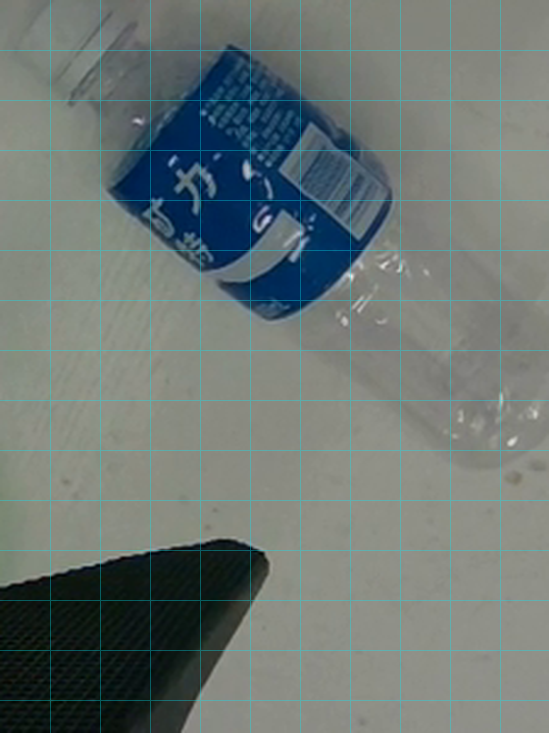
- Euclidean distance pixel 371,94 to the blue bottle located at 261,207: 8 cm.
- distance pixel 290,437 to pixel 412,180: 11 cm.
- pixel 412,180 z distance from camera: 35 cm.
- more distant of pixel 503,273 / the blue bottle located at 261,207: Pixel 503,273.
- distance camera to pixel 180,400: 37 cm.
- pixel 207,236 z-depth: 29 cm.
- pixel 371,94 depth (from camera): 33 cm.
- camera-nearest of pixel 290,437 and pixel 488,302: Pixel 488,302.
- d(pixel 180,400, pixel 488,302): 13 cm.
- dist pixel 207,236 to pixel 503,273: 13 cm.
